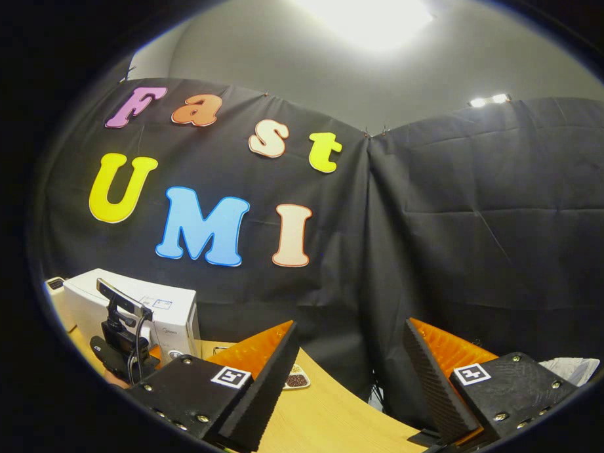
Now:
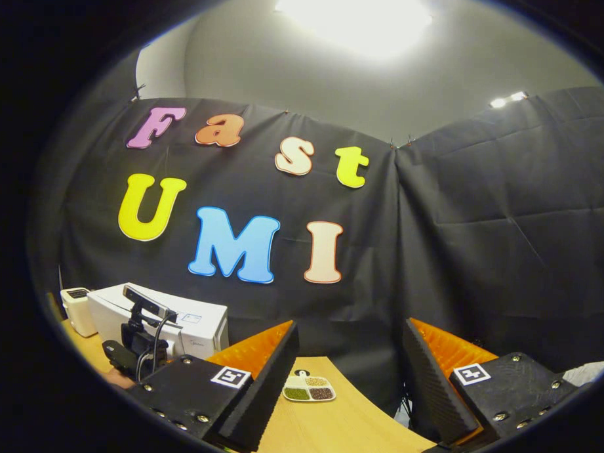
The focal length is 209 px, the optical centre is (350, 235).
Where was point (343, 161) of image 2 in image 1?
[316, 145]
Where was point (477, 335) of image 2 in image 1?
[444, 323]
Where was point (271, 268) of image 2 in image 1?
[239, 250]
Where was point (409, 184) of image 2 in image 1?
[380, 173]
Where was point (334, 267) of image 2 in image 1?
[302, 251]
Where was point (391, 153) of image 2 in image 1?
[365, 141]
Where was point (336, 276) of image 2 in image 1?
[304, 259]
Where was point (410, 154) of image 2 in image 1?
[383, 144]
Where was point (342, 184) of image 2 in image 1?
[314, 168]
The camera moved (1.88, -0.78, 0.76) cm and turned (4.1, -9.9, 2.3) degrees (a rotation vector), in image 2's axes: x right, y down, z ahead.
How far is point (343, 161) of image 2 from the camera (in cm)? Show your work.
In image 1: (316, 145)
Lens distortion: too large to triangulate
Depth by eye: about 100.9 cm
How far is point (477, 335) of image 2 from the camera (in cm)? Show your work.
In image 1: (444, 323)
Lens distortion: too large to triangulate
Depth by eye: about 59.6 cm
